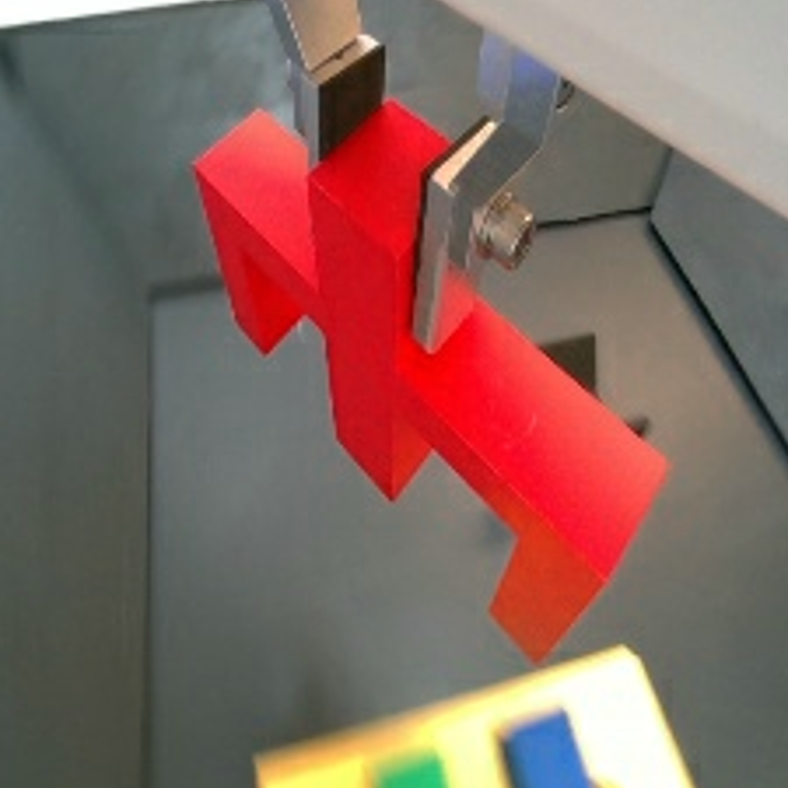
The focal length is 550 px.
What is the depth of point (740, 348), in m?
0.513
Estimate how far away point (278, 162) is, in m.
0.196
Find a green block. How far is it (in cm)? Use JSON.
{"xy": [411, 786], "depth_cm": 27.4}
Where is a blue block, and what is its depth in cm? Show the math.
Location: (548, 779)
Edges: (512, 785), (582, 764)
Span in pixels = √((582 − 512)² + (785 − 764)²) = 73 px
Actual span ≈ 3.7 cm
Depth = focal length × actual span ÷ span in pixels = 550 × 3.7 ÷ 73 = 27.9 cm
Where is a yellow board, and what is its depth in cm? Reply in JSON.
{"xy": [632, 761], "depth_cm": 30.7}
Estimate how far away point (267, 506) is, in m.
0.439
